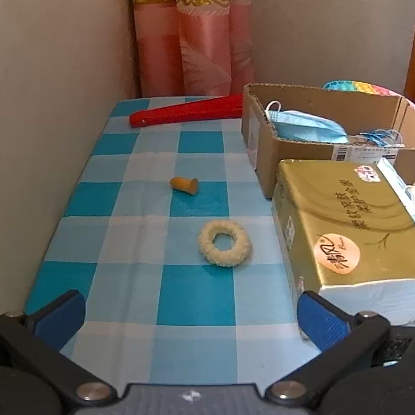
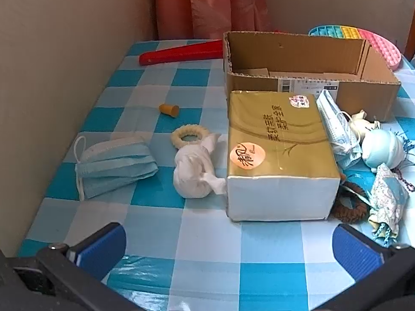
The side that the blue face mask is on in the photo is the left.
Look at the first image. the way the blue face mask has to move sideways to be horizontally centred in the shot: left.
